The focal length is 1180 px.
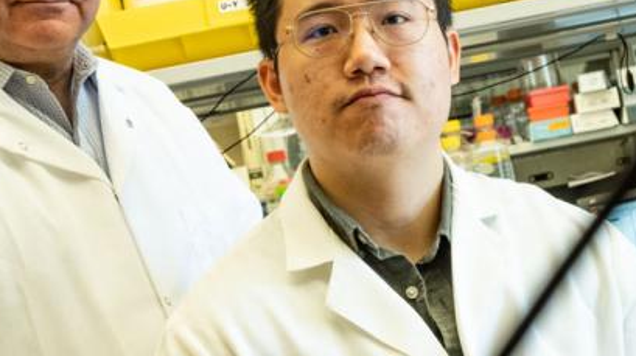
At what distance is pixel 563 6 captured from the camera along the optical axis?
2.13 m

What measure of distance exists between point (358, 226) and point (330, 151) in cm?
10

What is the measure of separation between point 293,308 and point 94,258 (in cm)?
33

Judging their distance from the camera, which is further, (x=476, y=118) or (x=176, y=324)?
(x=476, y=118)

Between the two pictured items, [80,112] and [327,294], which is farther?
[80,112]

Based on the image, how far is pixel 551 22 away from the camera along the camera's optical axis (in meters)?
2.41

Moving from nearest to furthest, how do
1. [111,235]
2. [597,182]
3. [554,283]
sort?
[554,283]
[111,235]
[597,182]

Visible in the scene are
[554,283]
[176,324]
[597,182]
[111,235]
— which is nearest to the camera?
[554,283]

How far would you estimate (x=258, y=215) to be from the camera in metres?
1.79

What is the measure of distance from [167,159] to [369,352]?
1.69ft

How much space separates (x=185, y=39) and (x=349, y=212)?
0.83 meters

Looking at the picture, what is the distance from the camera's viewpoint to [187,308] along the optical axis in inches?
50.9

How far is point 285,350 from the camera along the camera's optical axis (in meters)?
1.26

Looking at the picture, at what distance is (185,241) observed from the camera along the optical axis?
62.6 inches

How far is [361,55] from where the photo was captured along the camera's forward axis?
132 centimetres

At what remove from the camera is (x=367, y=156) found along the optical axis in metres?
1.32

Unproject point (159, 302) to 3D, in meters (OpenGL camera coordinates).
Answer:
(-0.20, -0.16, -1.51)

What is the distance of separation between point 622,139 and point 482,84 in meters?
0.39

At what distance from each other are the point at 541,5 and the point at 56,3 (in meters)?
0.98

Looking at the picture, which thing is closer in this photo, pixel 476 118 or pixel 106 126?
pixel 106 126

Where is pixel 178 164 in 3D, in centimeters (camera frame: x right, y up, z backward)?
(-20, 2, -168)

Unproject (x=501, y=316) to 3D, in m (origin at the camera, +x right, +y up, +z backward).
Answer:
(0.20, -0.15, -1.30)

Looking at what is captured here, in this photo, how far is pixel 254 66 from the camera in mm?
2130
